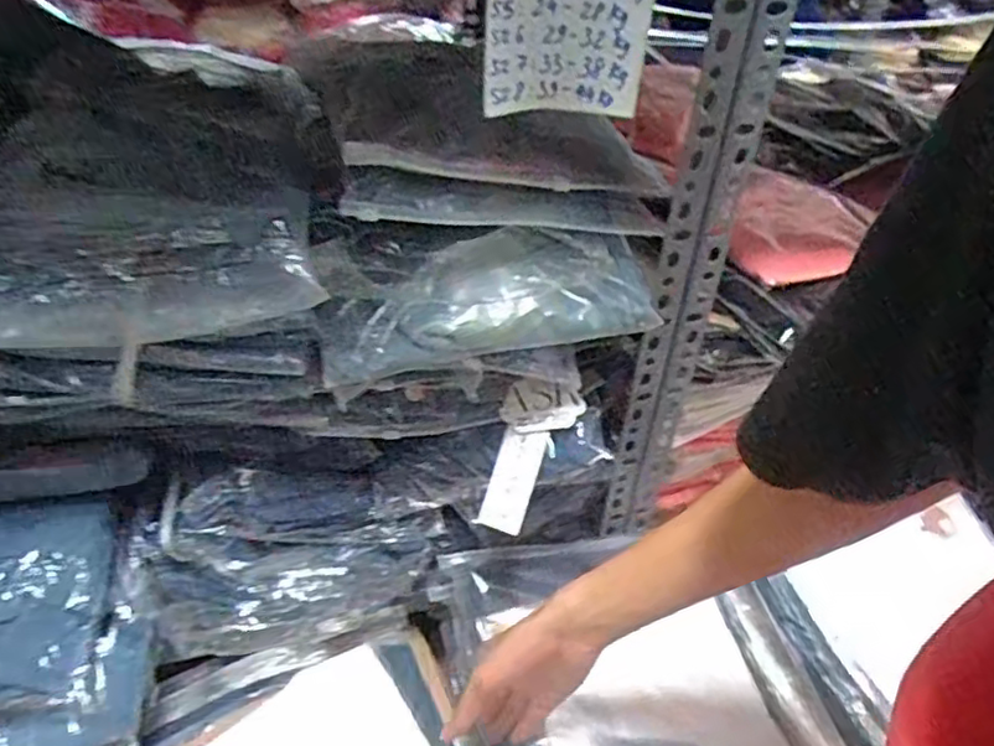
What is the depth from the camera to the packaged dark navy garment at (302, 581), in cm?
65.1
